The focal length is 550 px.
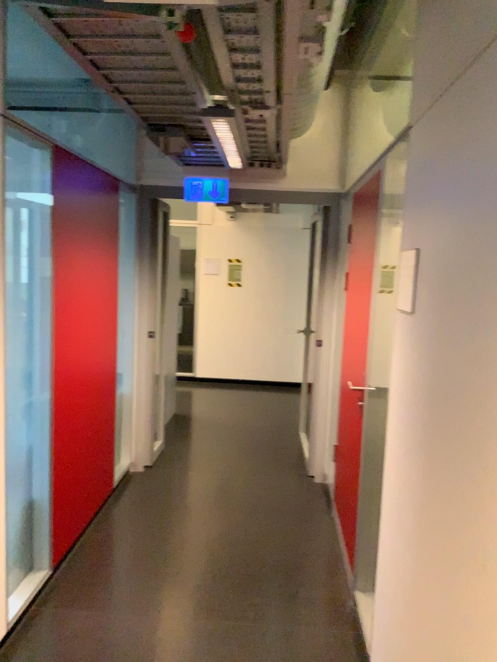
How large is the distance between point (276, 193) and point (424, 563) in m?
3.04

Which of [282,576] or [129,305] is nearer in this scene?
[282,576]

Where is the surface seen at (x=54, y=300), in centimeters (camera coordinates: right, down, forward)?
(-94, -12, 270)

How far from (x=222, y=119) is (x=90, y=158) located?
137 centimetres

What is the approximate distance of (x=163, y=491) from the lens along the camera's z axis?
390 centimetres

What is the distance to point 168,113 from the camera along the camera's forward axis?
103 inches

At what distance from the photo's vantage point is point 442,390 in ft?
4.71

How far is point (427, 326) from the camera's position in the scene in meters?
1.65

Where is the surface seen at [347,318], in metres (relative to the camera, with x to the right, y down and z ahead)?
(0.66, -0.04, 3.70)

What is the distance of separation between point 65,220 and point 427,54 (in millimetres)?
1817

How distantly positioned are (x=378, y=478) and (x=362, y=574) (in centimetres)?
48

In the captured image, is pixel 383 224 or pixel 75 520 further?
pixel 75 520

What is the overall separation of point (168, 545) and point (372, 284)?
6.15ft

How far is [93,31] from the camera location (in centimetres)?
168

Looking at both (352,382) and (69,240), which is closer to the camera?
(69,240)

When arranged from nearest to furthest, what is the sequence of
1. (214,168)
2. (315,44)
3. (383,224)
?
1. (315,44)
2. (383,224)
3. (214,168)

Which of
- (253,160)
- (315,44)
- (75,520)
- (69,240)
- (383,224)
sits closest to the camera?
(315,44)

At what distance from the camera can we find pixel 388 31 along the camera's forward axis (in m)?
3.09

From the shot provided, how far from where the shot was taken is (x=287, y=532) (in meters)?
3.36

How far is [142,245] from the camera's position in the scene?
13.3ft

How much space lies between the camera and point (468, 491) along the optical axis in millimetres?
1188

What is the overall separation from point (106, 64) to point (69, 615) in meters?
2.33

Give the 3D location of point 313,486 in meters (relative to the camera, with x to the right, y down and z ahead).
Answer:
(0.48, 1.20, 4.07)
